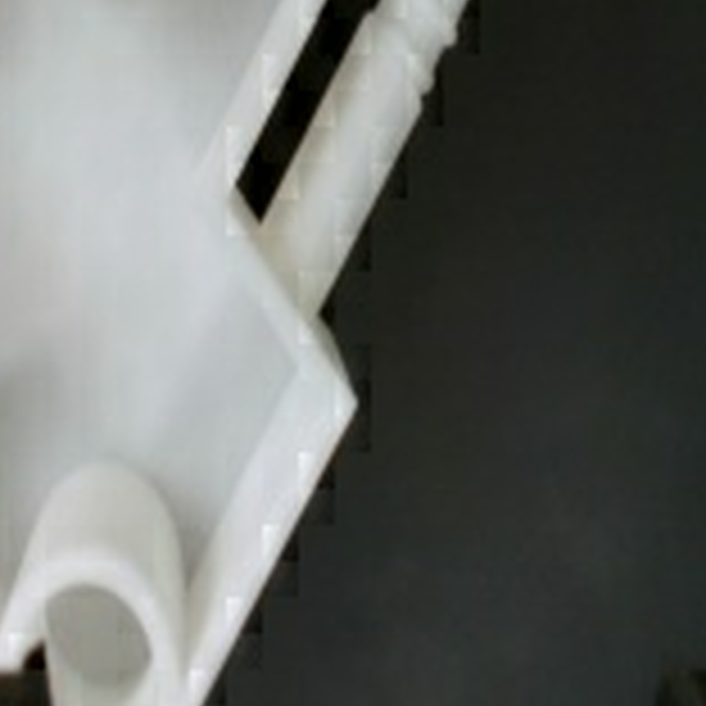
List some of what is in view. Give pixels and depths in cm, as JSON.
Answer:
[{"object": "peg", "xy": [386, 74], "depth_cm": 12.9}, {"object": "flat slab", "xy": [42, 246], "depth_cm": 13.9}]

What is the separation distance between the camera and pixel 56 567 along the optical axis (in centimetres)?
12.4

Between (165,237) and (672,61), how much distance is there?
0.11m

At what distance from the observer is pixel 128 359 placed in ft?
0.48

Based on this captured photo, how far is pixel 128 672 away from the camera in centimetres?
15.2

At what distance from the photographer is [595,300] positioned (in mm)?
165

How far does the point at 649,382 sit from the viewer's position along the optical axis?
17.1 cm

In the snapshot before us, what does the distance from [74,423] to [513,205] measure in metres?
0.10

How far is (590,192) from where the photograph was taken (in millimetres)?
161

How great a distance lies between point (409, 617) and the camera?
0.17m

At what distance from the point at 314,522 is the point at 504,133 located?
0.208 feet

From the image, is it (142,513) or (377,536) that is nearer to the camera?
(142,513)

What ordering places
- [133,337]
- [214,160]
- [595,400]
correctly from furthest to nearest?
[595,400] → [133,337] → [214,160]

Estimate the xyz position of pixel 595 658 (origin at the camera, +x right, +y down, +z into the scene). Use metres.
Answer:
(0.059, 0.042, 0.179)

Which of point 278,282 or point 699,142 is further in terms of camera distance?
point 699,142

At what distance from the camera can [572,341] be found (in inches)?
6.52

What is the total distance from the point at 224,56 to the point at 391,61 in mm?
35

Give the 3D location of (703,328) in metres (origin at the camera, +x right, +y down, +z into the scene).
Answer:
(0.081, -0.003, 0.171)
